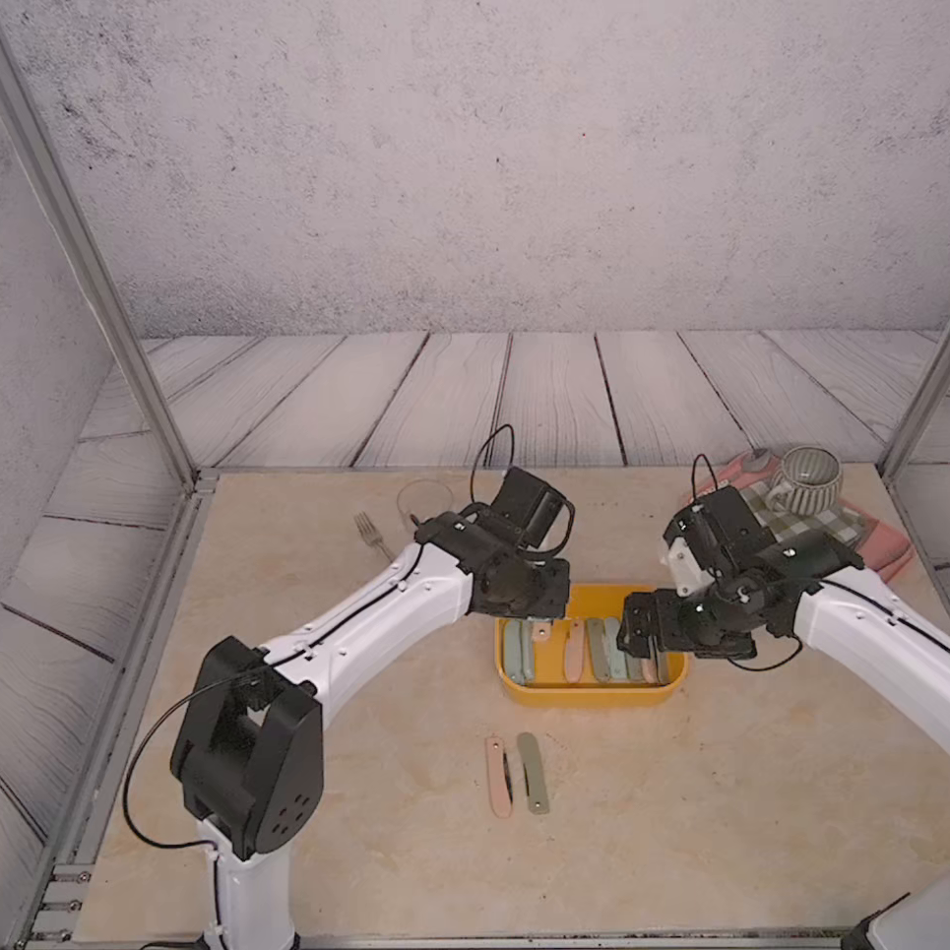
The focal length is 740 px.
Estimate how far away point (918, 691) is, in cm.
50.4
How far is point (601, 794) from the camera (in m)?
0.885
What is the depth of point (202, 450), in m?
1.247
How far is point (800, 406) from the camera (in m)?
1.188
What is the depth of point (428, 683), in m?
0.980
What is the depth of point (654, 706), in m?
0.950
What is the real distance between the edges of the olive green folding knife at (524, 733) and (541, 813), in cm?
9.7
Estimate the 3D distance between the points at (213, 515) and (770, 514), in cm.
87.8
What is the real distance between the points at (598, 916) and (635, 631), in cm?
31.9
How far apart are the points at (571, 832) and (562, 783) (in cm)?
5.9
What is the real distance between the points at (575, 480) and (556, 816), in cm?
55.3
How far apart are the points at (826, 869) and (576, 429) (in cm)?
70.6
